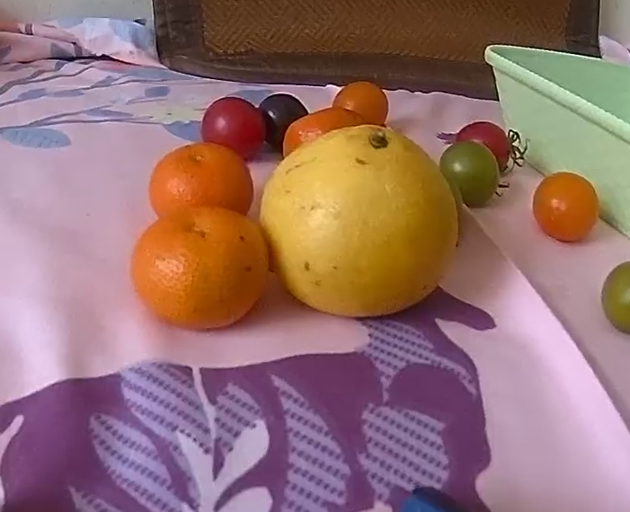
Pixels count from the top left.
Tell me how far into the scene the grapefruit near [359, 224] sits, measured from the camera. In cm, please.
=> Approx. 19.3cm.
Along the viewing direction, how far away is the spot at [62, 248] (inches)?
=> Approx. 9.0in.
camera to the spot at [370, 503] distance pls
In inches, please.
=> Approx. 6.1in.
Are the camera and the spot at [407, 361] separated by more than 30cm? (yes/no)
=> No.
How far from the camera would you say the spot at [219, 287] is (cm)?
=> Approx. 19.0cm.
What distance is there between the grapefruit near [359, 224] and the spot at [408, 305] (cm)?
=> Approx. 3.7cm.
